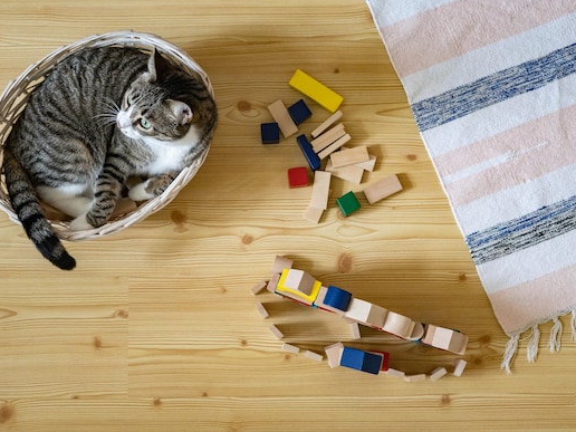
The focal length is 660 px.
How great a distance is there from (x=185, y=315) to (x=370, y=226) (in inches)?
18.0

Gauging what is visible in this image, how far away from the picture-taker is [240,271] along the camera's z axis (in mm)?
1458

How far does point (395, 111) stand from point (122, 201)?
65 centimetres

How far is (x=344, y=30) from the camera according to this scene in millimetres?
1543

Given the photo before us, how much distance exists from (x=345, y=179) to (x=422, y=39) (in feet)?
1.24

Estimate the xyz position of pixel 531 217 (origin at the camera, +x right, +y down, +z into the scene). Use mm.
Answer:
(544, 3, 1476)

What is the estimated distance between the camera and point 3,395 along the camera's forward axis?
4.70 ft

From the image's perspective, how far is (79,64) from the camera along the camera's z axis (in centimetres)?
133

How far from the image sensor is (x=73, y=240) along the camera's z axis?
4.26 ft

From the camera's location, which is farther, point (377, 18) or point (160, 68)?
point (377, 18)

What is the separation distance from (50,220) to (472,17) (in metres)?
1.05

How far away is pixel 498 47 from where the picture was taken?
60.2 inches

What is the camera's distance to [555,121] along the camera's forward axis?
1.50 metres

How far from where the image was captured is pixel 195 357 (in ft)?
4.73

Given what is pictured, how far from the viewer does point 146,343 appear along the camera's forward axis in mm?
1444

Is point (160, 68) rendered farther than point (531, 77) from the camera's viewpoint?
No

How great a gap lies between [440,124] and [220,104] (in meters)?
0.51

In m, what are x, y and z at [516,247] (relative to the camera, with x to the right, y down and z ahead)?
(0.51, 0.07, 1.47)

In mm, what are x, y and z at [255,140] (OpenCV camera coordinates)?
(-75, -174, 1498)

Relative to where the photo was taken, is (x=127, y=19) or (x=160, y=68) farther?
(x=127, y=19)

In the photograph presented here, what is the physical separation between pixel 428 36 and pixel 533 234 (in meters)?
0.51
